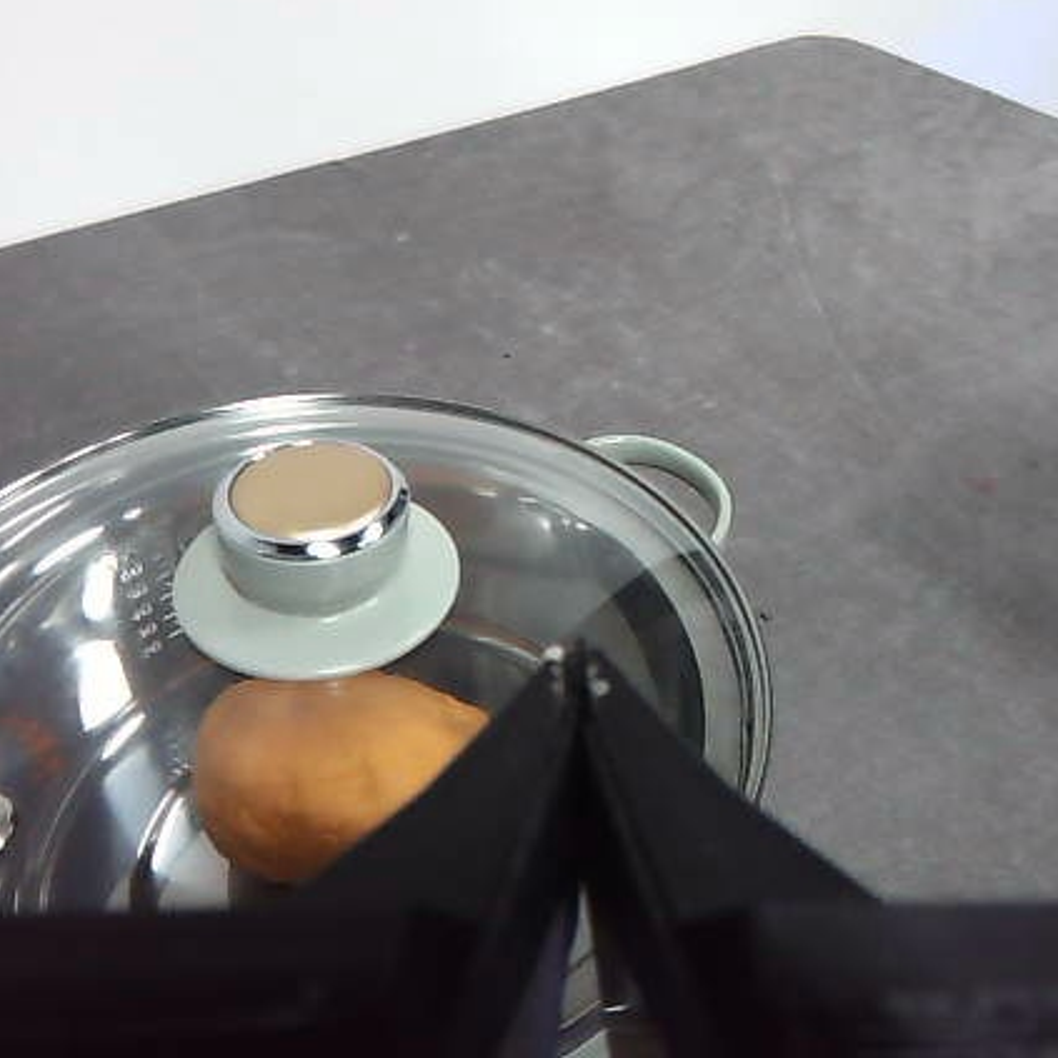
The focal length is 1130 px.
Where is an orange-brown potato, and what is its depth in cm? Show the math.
Location: (303, 769)
Edge pixels: (207, 831), (405, 678)
Span in pixels = √((405 − 207)² + (831 − 678)²) = 250 px
Physical span ≈ 6.1 cm
Distance = focal length × physical span / span in pixels = 1130 × 6.1 / 250 = 27.6 cm
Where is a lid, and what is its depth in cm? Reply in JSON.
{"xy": [21, 694], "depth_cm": 32.6}
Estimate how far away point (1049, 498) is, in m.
0.579
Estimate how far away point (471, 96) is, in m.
0.908
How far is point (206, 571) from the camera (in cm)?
28.4
